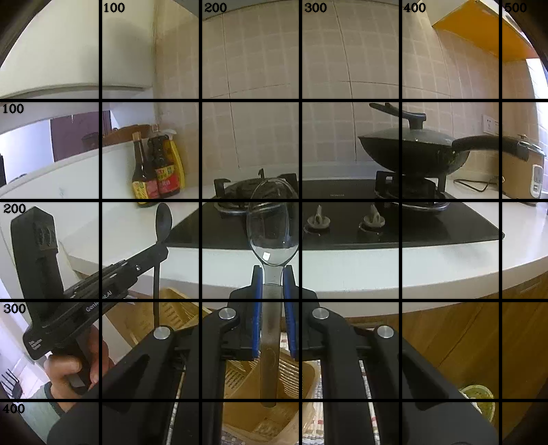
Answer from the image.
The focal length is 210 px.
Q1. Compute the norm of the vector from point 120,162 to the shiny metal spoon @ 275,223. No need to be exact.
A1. Approx. 75 centimeters

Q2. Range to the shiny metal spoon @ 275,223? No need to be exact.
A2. Approx. 14 centimeters

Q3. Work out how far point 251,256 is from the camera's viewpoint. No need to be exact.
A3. Approx. 31 centimeters

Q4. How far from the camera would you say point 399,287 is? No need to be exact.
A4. Approx. 21 centimeters

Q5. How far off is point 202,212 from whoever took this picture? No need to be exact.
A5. Approx. 51 centimeters

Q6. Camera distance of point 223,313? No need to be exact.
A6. Approx. 8 centimeters

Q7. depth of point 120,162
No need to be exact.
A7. Approx. 59 centimeters

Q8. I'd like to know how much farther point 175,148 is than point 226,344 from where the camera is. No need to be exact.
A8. Approx. 71 centimeters

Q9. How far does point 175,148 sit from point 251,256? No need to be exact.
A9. Approx. 70 centimeters

